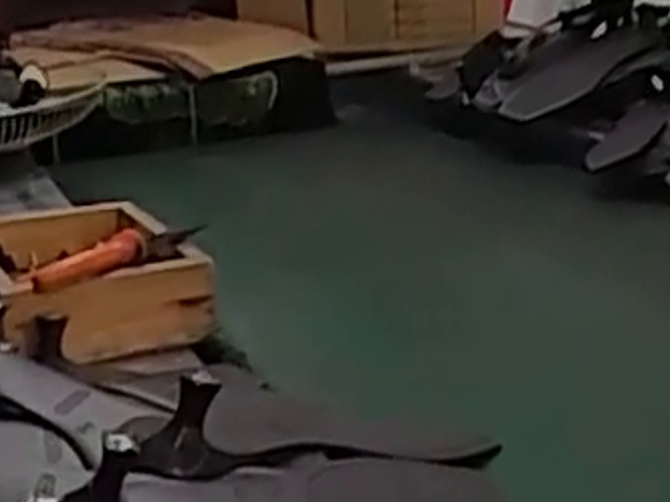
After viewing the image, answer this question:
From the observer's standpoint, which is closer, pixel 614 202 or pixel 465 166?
pixel 614 202

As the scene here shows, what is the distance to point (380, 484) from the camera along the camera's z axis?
65.2cm

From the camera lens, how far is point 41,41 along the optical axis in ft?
6.781

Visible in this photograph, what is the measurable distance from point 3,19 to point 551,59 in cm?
119.5

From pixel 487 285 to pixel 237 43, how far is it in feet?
3.172

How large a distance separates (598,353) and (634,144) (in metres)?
0.420

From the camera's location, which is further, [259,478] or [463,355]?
[463,355]

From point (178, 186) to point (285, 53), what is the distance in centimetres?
43.5

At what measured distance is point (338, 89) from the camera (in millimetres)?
2065

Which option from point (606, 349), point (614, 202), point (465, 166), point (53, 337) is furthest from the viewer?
point (465, 166)

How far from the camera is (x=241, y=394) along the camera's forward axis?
31.48 inches

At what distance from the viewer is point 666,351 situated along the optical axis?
103.9cm

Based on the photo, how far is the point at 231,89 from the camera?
1.906m

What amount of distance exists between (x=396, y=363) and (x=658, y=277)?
0.255 m

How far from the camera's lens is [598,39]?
1.771 metres

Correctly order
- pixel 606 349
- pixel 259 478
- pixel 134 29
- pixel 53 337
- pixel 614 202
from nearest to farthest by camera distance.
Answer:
pixel 259 478, pixel 53 337, pixel 606 349, pixel 614 202, pixel 134 29

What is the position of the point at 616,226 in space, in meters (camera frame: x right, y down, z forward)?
(0.279, -0.024, 1.279)

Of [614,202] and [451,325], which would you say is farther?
[614,202]

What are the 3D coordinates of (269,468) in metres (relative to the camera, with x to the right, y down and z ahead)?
(-0.034, 0.111, 0.648)

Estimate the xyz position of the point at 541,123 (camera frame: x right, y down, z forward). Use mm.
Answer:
(255, -157, 1584)

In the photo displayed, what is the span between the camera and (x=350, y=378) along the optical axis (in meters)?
1.088

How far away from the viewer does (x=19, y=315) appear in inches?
32.25

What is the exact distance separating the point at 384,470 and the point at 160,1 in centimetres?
191.8
